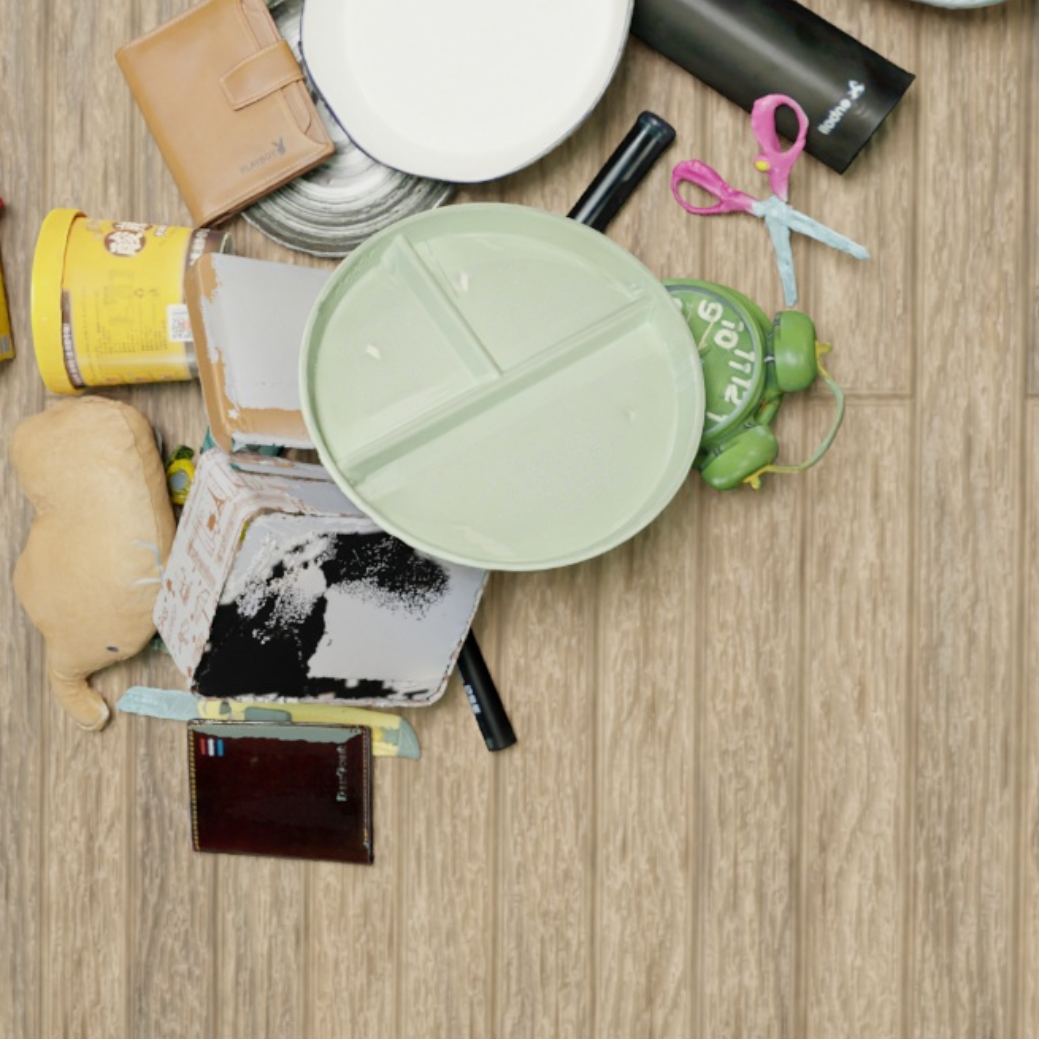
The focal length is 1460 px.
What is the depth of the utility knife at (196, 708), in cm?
96.7
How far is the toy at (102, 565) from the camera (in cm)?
95.0
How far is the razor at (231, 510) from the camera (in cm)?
96.2
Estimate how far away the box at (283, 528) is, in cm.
86.3
